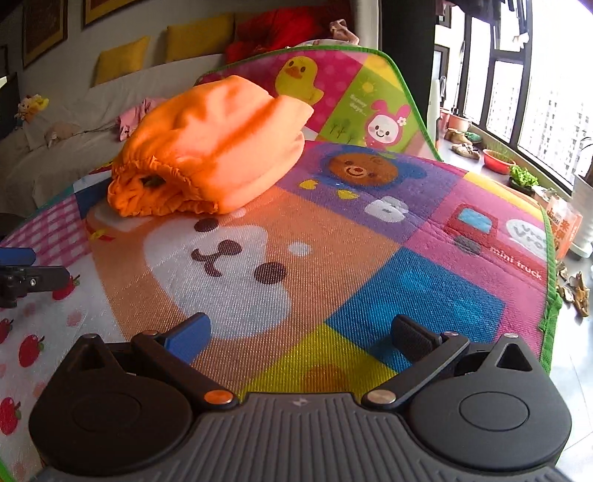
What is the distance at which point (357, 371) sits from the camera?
13.1 centimetres

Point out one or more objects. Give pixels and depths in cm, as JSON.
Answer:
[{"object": "mat", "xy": [370, 259], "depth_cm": 19.8}]

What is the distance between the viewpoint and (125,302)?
0.530ft

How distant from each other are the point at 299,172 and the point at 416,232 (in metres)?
0.154

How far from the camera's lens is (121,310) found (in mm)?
156

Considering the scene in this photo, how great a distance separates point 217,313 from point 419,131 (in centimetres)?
61.0

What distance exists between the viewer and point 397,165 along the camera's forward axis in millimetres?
321

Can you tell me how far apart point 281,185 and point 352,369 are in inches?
8.22

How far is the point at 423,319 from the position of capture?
0.509 feet

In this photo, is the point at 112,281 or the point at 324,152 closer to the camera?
the point at 112,281

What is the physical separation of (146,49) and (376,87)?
1455mm

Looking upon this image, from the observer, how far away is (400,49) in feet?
2.692

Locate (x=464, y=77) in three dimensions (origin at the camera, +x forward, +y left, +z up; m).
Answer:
(2.595, -2.124, 2.256)

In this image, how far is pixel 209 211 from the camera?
0.233m

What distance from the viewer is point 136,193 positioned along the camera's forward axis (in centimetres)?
22.4

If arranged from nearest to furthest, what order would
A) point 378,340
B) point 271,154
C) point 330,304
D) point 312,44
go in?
point 378,340, point 330,304, point 271,154, point 312,44

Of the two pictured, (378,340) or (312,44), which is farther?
(312,44)

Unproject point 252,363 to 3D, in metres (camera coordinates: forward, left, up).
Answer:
(0.135, 0.025, -0.058)
